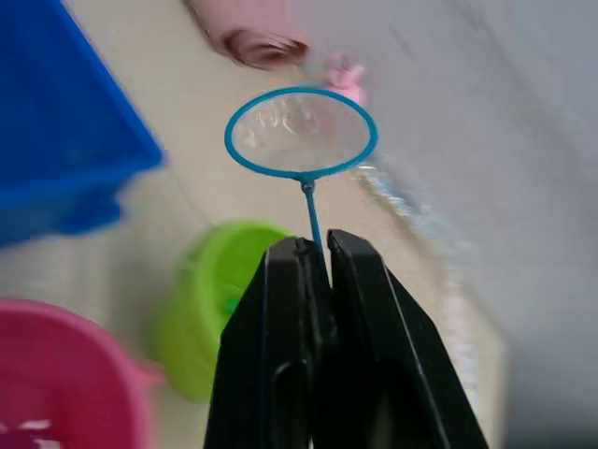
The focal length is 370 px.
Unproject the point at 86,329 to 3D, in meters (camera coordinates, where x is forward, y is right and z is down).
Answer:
(0.166, -0.097, 0.050)

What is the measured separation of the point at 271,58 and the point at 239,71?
8.1cm

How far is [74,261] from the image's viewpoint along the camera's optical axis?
255 millimetres

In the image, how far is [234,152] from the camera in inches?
7.42

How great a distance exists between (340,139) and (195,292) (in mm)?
122

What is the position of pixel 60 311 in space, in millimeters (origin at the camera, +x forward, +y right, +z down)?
(161, -105, 40)

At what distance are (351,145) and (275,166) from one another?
1.56 inches

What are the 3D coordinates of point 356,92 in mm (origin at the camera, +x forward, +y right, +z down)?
(590, 93, -206)

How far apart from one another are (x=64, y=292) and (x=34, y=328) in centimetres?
8.9

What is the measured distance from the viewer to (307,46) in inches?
26.61

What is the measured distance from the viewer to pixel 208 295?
0.219 meters

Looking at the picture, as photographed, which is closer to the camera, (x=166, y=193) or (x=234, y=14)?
(x=166, y=193)

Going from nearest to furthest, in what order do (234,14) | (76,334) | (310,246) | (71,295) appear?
1. (310,246)
2. (76,334)
3. (71,295)
4. (234,14)

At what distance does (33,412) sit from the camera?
0.603 feet

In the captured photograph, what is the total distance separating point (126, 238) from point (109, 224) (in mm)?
16

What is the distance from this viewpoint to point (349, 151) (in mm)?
182

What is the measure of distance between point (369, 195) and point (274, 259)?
570 millimetres

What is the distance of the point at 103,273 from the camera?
264mm

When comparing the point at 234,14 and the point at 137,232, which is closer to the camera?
the point at 137,232

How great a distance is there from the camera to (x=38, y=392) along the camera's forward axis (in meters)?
0.183

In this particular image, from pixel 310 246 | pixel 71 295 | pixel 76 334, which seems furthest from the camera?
pixel 71 295

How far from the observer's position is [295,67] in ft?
2.236
